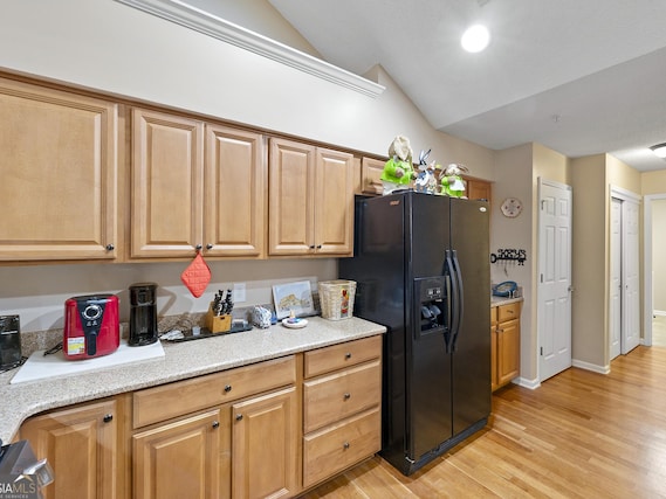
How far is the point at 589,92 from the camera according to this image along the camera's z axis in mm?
2185

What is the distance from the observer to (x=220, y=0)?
203 centimetres

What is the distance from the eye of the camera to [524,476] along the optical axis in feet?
6.36

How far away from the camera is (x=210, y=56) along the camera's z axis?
1724 millimetres

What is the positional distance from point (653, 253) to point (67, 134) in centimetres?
871

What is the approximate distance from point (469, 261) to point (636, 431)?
6.10ft

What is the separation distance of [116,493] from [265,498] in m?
0.68

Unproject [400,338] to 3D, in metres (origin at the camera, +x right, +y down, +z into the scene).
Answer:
(0.43, 0.56, 1.99)

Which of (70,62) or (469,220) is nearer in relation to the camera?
(70,62)

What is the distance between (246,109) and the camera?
183 centimetres

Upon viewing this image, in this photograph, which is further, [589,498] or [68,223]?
[589,498]

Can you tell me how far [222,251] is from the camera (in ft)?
5.88

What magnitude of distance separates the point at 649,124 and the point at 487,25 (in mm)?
1935

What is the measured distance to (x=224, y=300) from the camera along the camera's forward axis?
76.3 inches

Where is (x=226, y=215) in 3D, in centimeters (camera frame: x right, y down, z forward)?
(-60, -19, 179)

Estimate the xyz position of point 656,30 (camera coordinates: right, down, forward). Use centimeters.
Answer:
(172, -117, 165)

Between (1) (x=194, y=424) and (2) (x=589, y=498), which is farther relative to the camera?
(2) (x=589, y=498)

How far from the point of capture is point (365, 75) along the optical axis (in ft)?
8.54

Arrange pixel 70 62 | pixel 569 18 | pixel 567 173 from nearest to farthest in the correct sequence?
pixel 70 62 < pixel 569 18 < pixel 567 173

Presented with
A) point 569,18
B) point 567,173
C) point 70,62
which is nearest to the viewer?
point 70,62

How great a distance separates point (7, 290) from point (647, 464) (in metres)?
3.83

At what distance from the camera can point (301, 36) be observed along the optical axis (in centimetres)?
241

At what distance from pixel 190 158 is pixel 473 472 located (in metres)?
2.53
